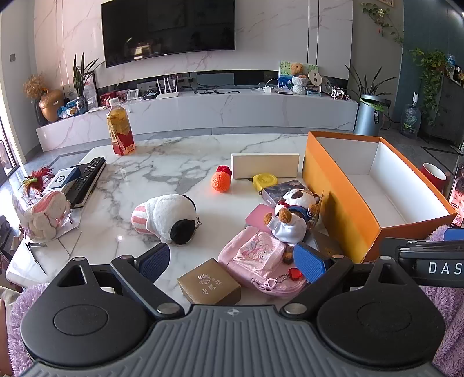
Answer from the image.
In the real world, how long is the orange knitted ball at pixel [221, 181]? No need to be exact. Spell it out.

Six centimetres.

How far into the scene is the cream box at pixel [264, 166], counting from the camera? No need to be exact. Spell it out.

Forty-seven centimetres.

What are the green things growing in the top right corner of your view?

Plants

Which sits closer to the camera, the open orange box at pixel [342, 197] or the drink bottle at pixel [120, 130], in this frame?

The open orange box.

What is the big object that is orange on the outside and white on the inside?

An open box

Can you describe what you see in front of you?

My black gripper is over a pale tabletop scattered with soft toys, pink cloth and small items, with an open orange box on the right and a kitchen-like counter and plants behind.

